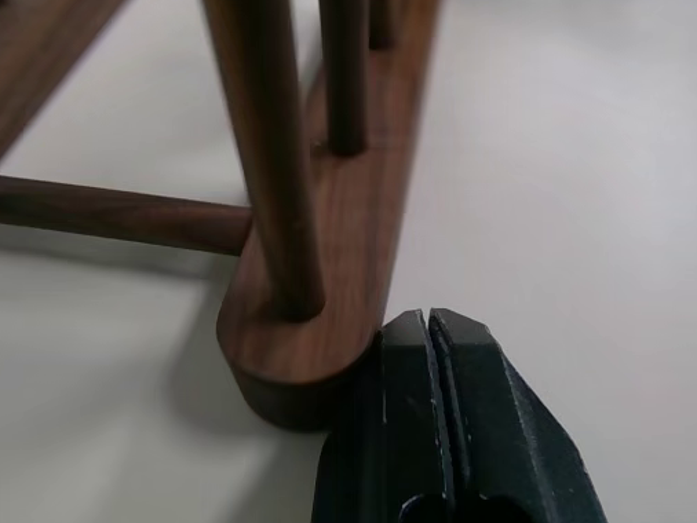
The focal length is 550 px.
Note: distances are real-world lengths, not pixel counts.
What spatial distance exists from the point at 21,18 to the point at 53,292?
3.62 inches

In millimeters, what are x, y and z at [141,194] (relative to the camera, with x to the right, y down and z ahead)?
(-40, -13, 107)

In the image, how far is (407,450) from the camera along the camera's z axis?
0.062 meters

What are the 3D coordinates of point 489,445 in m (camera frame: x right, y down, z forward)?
(0.016, 0.021, 0.062)

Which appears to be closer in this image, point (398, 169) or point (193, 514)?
point (193, 514)

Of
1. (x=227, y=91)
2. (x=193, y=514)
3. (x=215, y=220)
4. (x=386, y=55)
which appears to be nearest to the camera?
(x=227, y=91)

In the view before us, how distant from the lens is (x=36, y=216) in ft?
0.350

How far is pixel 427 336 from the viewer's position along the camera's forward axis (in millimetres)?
86

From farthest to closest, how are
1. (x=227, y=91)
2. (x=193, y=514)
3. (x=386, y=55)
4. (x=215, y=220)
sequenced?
(x=386, y=55) > (x=215, y=220) > (x=193, y=514) > (x=227, y=91)

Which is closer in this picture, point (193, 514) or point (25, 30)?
point (193, 514)

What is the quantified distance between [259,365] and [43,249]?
0.063m

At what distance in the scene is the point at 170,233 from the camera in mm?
104

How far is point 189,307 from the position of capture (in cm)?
10.4

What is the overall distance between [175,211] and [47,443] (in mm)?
45

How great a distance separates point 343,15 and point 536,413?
6.4 centimetres

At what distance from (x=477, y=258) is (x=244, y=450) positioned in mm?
58

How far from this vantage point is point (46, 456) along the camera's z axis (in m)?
0.087

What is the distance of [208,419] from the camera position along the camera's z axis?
9.1 centimetres

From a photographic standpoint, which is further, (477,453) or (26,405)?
(26,405)

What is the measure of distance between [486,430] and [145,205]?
0.075 meters

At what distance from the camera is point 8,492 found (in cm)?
8.4

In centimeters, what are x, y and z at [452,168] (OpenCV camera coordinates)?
(2.4, -2.1, 12.6)

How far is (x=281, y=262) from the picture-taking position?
0.237ft
